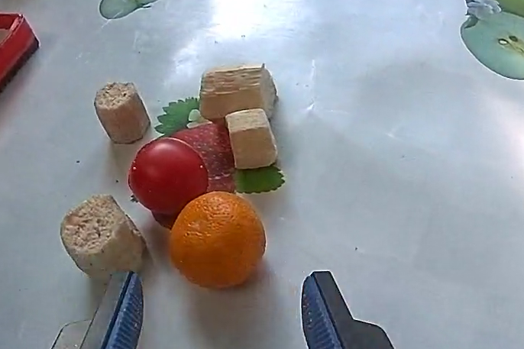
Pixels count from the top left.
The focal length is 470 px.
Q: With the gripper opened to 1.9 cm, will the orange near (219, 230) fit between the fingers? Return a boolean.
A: false
